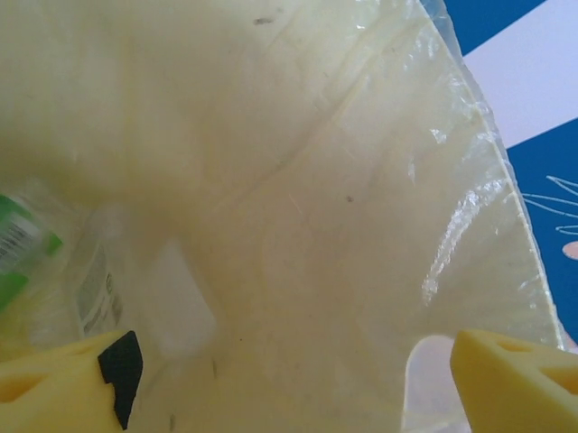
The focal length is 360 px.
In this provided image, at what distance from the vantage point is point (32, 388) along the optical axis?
0.070 metres

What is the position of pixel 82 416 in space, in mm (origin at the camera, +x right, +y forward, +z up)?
(-42, 71, -40)

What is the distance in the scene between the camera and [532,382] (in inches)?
2.53

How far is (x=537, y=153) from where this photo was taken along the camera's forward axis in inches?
15.95

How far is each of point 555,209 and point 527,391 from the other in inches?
18.84

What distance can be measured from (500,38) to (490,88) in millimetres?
52

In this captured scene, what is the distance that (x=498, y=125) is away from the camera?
402 millimetres

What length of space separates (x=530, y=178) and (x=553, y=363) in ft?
1.434

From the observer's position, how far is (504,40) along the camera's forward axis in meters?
0.345

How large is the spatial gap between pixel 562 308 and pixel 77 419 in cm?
67.5

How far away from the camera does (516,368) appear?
6.9 cm

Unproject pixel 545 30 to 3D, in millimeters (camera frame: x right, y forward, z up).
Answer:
(239, 328, 173)

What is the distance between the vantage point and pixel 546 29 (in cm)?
32.7

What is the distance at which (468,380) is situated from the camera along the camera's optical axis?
3.44 inches

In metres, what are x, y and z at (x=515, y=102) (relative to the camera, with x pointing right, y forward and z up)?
(0.243, 0.378, 0.122)

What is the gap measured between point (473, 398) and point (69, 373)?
0.295 feet

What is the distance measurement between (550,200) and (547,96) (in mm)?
141

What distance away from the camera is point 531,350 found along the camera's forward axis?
0.078 metres

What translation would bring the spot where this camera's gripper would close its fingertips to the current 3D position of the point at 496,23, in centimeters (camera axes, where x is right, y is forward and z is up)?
(19.7, 24.5, 22.1)
